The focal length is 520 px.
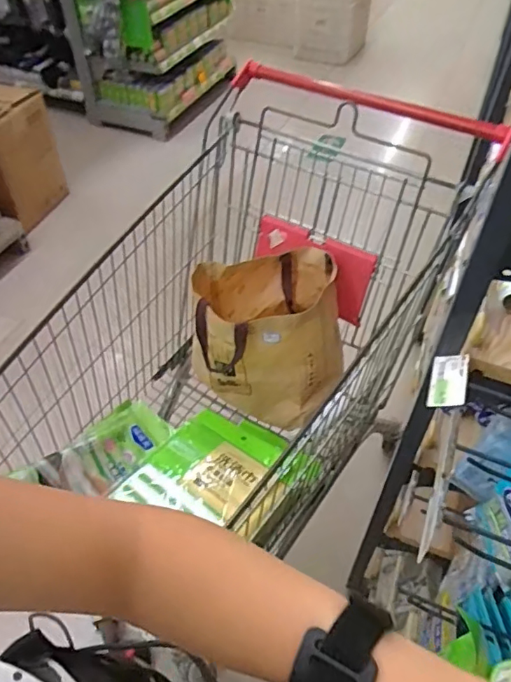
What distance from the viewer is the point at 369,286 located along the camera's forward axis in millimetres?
1028

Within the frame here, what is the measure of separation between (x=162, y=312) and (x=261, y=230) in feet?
0.885

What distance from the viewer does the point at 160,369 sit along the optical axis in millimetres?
1182

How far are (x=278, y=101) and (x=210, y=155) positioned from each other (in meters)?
0.172

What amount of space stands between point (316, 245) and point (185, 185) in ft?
0.932

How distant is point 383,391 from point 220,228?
501mm

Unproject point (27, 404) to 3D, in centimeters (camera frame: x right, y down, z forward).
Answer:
(-35.6, 9.9, 83.3)

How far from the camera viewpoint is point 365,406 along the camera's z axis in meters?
1.076

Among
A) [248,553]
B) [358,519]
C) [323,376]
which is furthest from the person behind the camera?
[358,519]

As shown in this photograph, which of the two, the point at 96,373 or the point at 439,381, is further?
the point at 96,373

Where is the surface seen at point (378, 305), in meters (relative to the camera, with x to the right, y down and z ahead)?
(0.245, -0.070, 1.037)

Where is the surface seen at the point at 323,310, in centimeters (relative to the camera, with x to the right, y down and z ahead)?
(12.0, -5.4, 91.6)

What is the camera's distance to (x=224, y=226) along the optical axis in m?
1.160

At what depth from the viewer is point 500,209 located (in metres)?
0.514

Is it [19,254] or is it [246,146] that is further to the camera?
[19,254]

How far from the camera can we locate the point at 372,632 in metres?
0.257

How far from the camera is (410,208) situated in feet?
3.038

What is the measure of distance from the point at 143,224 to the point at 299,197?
0.310 m

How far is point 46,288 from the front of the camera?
6.547 feet

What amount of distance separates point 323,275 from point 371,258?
97mm

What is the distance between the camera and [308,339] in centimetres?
93.4

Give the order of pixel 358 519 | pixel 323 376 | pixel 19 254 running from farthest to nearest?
pixel 19 254 → pixel 358 519 → pixel 323 376
